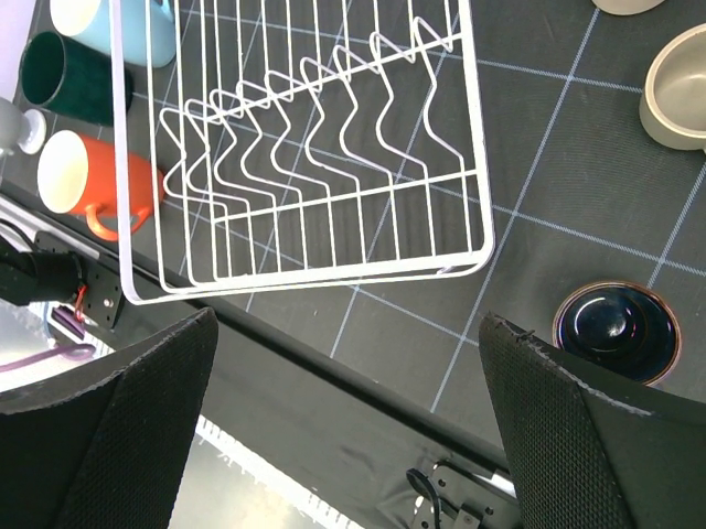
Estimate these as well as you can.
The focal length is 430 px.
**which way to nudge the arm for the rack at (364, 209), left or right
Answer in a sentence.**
With respect to the fingers, the rack at (364, 209) is located on the right.

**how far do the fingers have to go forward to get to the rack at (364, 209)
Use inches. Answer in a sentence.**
The forward offset of the rack at (364, 209) from the gripper's fingertips along the gripper's pointing direction is 8.2 in.

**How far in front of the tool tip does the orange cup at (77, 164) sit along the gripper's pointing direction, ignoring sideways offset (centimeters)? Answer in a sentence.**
The forward offset of the orange cup at (77, 164) from the gripper's fingertips along the gripper's pointing direction is 28.7 cm.

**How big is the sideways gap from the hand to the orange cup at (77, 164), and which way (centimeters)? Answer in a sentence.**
Taken left-right from the claw, the orange cup at (77, 164) is located 29.1 cm to the left.

